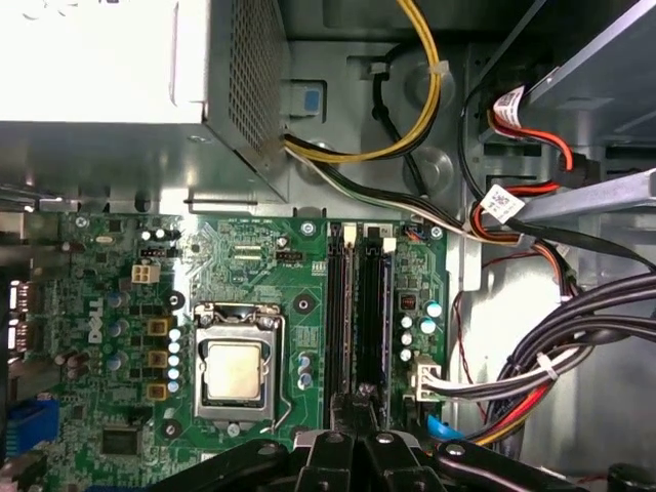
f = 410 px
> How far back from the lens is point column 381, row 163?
24.4cm
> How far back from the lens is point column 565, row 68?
14.6cm
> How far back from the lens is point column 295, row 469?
9.9cm
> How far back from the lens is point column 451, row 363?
24.1cm
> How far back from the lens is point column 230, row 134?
11.3cm
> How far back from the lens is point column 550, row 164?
23.6cm
